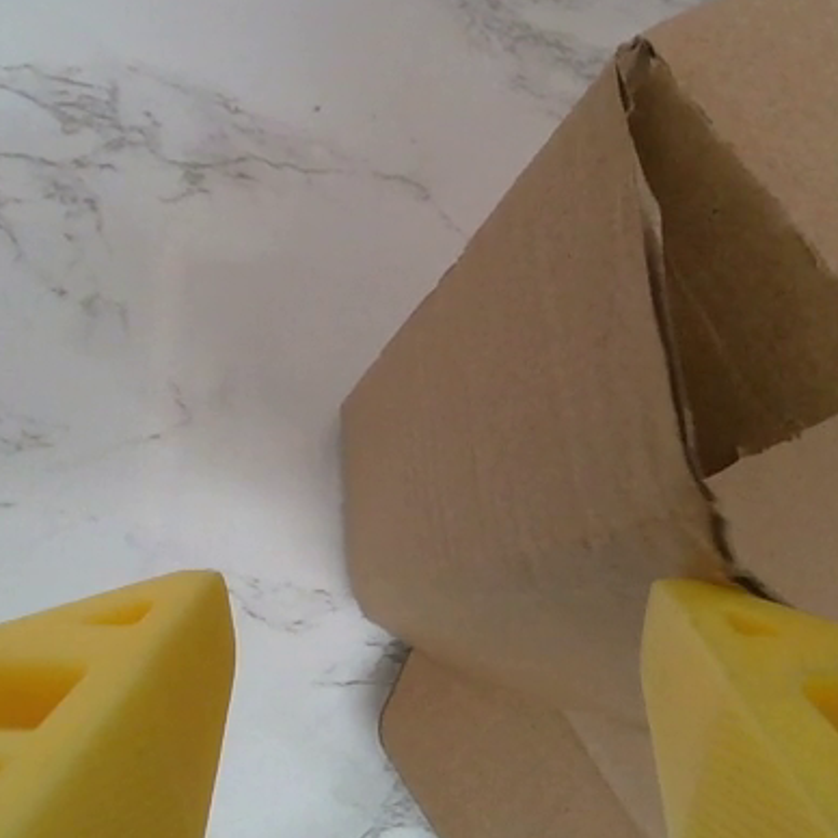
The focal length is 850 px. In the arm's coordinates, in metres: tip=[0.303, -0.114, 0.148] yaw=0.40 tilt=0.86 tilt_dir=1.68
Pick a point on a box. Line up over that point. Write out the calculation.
Box: at (778, 338)
Spot straight below the gripper: (276, 614)
Offset right in the image ≈ 0.034 m
Offset up in the image ≈ 0.031 m
Image right, in the arm's axes = (cos(yaw), sin(yaw)) = (cos(0.40), sin(0.40)) = (0.921, 0.389)
Image up, in the arm's axes = (-sin(yaw), cos(yaw)) = (-0.389, 0.921)
Move = offset right × image right + offset up × image up = 0.034 × (0.921, 0.389) + 0.031 × (-0.389, 0.921) = (0.019, 0.042) m
Target = tip + move = (0.303, -0.114) + (0.019, 0.042) = (0.322, -0.072) m
Distance to move = √(0.019² + 0.042²) = 0.046 m
Lined up already (within 0.02 m)? 0.046 ≥ 0.02, so no
